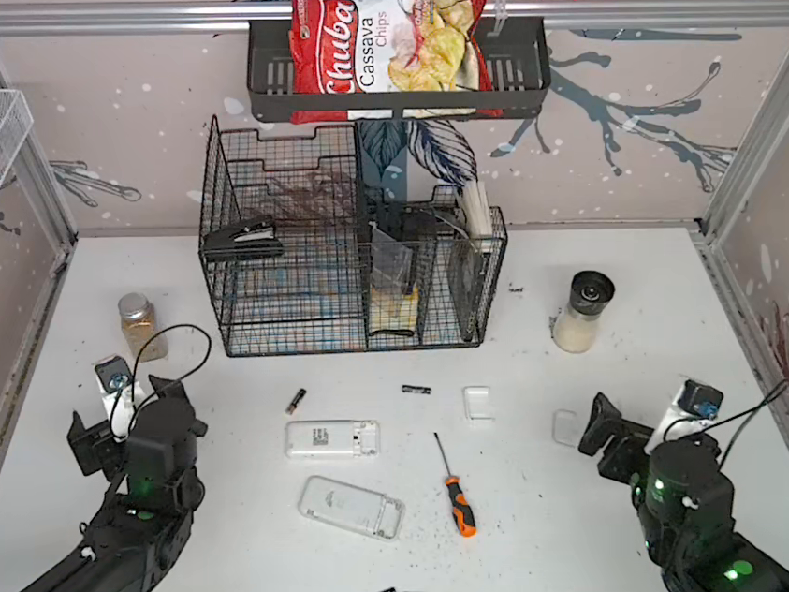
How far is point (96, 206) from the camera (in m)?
1.235
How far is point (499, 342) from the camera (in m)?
1.080
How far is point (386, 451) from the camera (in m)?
0.953
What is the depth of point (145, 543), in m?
0.615
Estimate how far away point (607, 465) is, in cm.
74.9
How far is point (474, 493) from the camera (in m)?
0.920
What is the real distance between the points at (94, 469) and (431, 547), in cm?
42.7
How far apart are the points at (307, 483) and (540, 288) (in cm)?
51.5
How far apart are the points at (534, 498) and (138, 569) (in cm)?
53.6
